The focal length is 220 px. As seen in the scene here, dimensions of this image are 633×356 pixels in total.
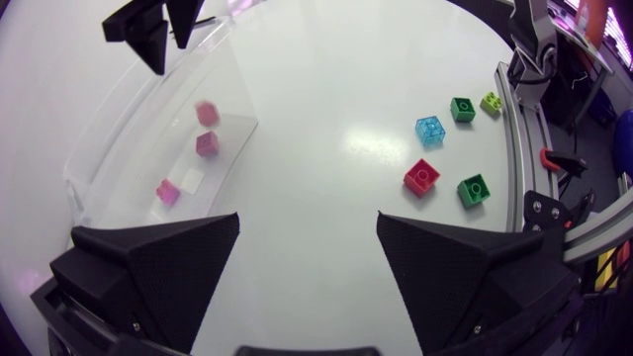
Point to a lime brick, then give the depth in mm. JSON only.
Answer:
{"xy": [491, 101], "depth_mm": 262}

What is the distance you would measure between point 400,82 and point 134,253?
395mm

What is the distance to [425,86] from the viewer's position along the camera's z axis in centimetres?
32.6

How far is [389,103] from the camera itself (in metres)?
0.323

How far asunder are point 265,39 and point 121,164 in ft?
1.650

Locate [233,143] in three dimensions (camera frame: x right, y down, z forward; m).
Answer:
(-0.108, -0.026, 0.317)

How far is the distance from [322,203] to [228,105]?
0.176 m

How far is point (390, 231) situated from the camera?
10.1cm

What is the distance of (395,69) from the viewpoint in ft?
1.181

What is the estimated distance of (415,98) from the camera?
1.043 ft

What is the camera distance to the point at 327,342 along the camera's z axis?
18.1 cm

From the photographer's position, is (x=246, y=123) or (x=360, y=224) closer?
(x=360, y=224)

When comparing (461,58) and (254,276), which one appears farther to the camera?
(461,58)

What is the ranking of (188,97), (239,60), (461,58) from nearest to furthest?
(188,97) → (461,58) → (239,60)

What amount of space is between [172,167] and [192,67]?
0.356 ft

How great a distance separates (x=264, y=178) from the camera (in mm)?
302

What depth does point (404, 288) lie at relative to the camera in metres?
0.082

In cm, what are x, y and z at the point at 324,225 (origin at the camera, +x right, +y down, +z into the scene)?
(2.0, 7.5, 25.2)
